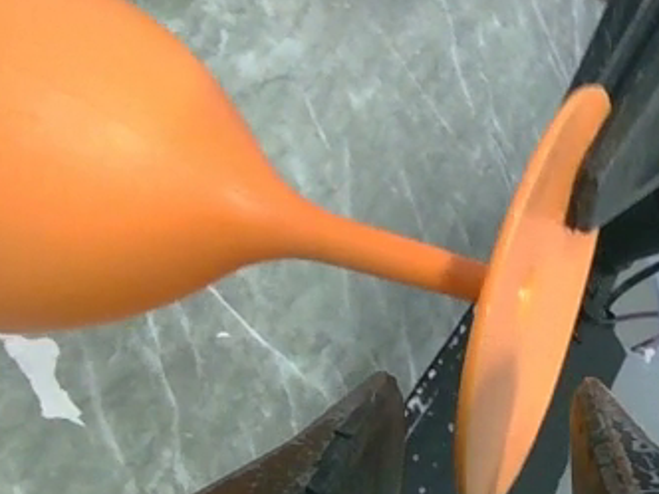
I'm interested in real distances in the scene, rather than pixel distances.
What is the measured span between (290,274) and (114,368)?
0.096 meters

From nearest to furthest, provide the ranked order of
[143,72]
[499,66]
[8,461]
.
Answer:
[143,72] → [8,461] → [499,66]

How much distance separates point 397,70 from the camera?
0.506 metres

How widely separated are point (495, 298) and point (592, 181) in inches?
1.54

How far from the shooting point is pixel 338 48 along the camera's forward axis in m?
0.476

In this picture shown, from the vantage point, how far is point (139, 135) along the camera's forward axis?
14.6cm

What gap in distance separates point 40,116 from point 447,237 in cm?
36.5

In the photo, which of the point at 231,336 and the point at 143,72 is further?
the point at 231,336

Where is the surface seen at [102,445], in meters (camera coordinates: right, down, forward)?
(-0.078, 0.071, 0.326)

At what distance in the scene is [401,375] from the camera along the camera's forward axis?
0.433m

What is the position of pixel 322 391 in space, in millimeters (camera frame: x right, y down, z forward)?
(-1, 66, 397)

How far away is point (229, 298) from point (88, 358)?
0.067m

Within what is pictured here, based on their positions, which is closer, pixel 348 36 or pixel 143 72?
pixel 143 72

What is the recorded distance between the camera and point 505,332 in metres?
0.125

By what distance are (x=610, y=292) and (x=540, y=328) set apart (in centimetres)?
45.9

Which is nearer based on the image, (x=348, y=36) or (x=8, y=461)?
(x=8, y=461)

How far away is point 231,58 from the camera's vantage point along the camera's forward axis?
1.391ft

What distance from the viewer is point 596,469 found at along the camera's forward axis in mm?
95

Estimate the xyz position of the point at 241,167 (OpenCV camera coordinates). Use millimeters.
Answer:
(-14, -13, 151)

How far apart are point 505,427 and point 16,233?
0.082m

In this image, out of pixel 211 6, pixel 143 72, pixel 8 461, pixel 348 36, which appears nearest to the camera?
pixel 143 72

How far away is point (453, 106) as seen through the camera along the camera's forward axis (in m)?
0.533

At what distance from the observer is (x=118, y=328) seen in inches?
13.55
